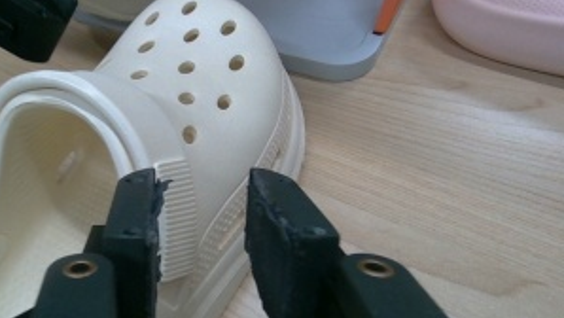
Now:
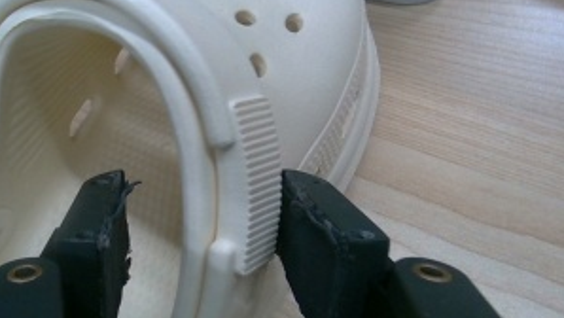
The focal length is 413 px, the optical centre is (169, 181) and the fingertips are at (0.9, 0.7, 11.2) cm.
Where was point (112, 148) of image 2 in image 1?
[90, 191]
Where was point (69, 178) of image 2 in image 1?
[53, 214]
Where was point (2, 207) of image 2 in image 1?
[0, 233]
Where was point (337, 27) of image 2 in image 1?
[259, 105]
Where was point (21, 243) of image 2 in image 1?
[12, 263]
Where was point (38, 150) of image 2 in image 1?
[31, 191]
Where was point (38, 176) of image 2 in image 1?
[30, 211]
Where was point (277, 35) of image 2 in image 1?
[209, 111]
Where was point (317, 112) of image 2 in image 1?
[236, 169]
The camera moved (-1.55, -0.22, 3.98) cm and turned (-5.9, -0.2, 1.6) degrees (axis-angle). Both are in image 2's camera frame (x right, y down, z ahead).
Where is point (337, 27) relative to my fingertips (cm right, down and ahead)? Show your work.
Same point in image 1: (259, 105)
Lens distortion: small
Corrected for the turn = (259, 105) rotated by (5.9, 0.2, -1.6) degrees = (260, 57)
Parallax in x = 260 - 337 = -77 px
Pixels from centre = 260 - 169 = 91 px
Depth = (focal length · move right - pixels from centre · move ahead) / parallax = (413 · (-1.55) - 91 · 3.98) / (-77) = (-640.15 - 362.18) / (-77) = -1002.33 / (-77) = 13.0 cm
Right of the camera = (x - centre x) · depth / focal length = (337 - 169) · 13.0 / 413 = 5.3 cm
Down from the camera = (y - centre y) · depth / focal length = (27 - 181) · 13.0 / 413 = -4.8 cm
Offset = (right, down, depth) - fingertips = (5.3, -4.8, 13.0) - (0.9, 0.7, 11.2) = (4.4, -5.5, 1.8) cm
Between the fingers? no
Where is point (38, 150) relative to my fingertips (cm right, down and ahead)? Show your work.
Same point in image 1: (31, 191)
Lens distortion: small
Corrected for the turn = (31, 191) rotated by (5.9, 0.2, -1.6) degrees = (32, 152)
Parallax in x = 32 - 38 = -6 px, too small to triangulate
Depth ≈ 14.6 cm
Right of the camera = (x - centre x) · depth / focal length = (38 - 169) · 14.6 / 413 = -4.6 cm
Down from the camera = (y - centre y) · depth / focal length = (150 - 181) · 14.6 / 413 = -1.1 cm
Offset = (right, down, depth) - fingertips = (-4.6, -1.1, 14.6) - (0.9, 0.7, 11.2) = (-5.5, -1.8, 3.4) cm
Between the fingers? no
